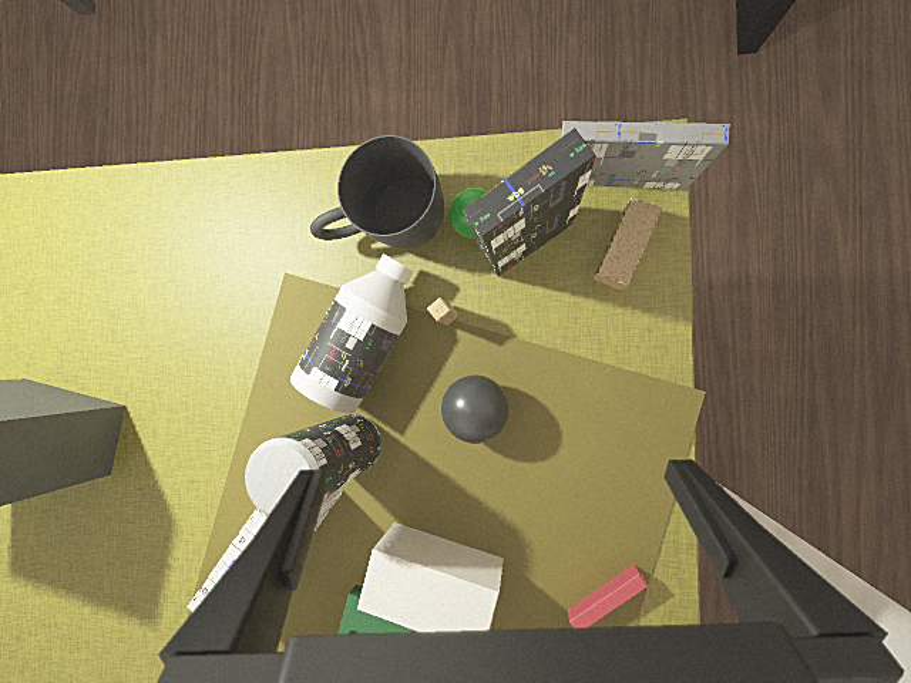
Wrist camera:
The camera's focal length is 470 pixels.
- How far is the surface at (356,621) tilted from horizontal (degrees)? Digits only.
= 0
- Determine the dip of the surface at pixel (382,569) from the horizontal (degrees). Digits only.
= 0
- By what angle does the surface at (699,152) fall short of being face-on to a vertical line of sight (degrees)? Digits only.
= 90
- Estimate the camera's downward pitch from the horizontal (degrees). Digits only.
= 81
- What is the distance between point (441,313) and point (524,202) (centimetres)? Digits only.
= 12.6
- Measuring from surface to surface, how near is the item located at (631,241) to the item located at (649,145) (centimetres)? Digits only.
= 1.8
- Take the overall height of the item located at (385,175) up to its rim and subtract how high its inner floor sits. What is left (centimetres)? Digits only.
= 7.0
